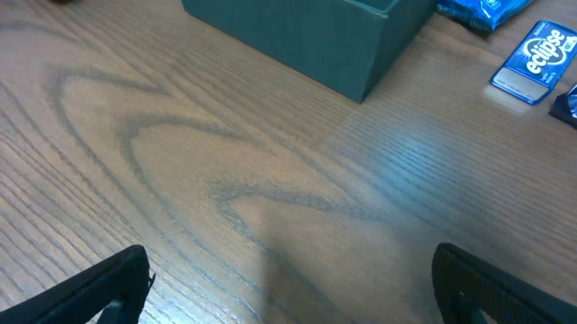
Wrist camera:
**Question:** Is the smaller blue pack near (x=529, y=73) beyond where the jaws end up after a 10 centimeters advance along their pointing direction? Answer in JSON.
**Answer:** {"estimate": true}

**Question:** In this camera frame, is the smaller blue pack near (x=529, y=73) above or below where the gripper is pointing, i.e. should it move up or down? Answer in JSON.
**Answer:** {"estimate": "up"}

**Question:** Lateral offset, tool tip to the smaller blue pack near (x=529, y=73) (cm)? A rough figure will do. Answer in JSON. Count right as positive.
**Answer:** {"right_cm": 19}

